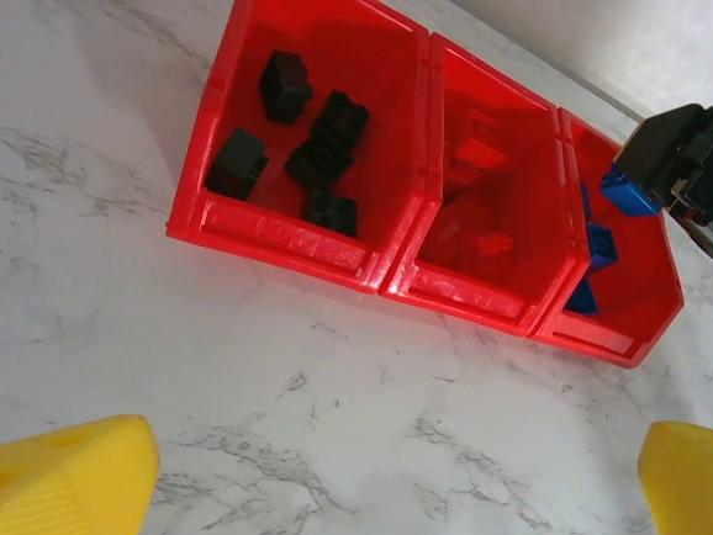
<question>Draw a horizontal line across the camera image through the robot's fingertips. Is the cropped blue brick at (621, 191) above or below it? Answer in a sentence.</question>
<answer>In the camera image, the cropped blue brick at (621, 191) is above the robot's fingertips.</answer>
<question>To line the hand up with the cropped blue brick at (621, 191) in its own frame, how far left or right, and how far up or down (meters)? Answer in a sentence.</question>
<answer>To line the gripper up with the cropped blue brick at (621, 191) in its own frame, it should move 0.163m right and 0.037m down.</answer>
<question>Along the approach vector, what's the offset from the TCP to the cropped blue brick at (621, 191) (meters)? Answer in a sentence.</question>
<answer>Along the gripper's pointing direction, the cropped blue brick at (621, 191) lies ahead of the fingertips by 0.282m.</answer>
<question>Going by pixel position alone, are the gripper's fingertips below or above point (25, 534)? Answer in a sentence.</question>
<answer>The gripper's fingertips appear above point (25, 534) in the camera image.</answer>
